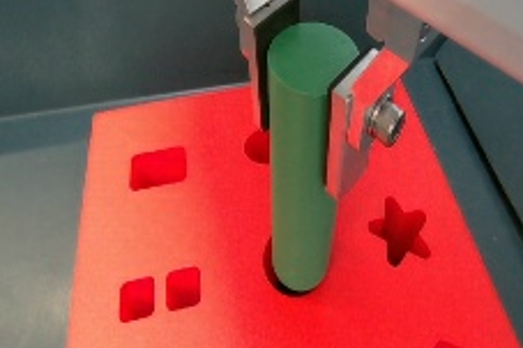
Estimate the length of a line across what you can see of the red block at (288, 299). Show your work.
Real size: about 23.2 cm
Endpoints: (72, 299), (498, 299)
Size in pixels = 498 - 72 = 426 px
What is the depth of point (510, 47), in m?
0.07
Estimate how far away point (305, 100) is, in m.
0.12
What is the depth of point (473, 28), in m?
0.07
